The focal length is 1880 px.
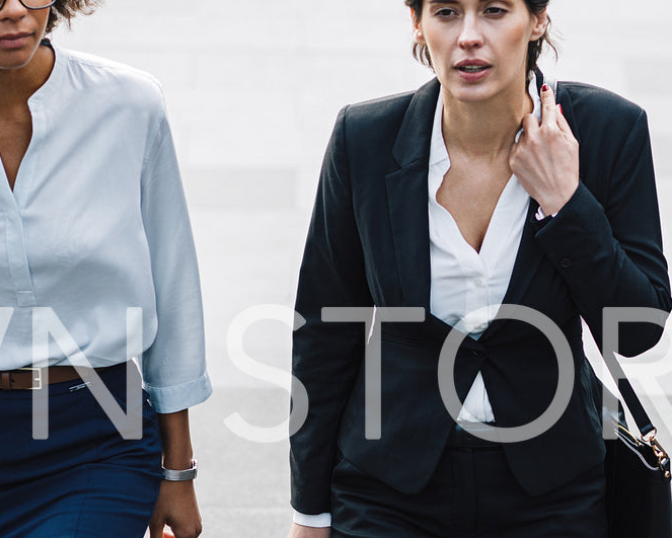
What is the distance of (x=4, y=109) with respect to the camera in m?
3.45

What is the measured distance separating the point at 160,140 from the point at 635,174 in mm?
876

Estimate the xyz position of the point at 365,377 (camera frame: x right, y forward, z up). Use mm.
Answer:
(54, 3447, -198)

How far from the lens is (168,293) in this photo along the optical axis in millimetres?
3633

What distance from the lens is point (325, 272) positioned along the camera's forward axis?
3.45 metres

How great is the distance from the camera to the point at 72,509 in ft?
11.3

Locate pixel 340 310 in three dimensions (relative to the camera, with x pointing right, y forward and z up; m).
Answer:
(0.01, 3.44, -0.08)

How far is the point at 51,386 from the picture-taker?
3.47 meters

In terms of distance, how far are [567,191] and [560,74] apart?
5102mm

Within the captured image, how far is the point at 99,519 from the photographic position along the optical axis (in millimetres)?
3463

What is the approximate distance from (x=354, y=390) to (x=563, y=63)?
5.18 m

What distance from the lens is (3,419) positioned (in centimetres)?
347

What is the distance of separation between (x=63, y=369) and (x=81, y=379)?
4 cm

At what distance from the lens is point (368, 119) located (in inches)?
135

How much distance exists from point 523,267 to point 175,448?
817 mm

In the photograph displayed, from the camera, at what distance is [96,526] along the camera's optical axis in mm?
3452

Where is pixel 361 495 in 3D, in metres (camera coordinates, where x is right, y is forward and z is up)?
(0.05, 3.46, -0.42)

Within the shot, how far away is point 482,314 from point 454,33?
49cm
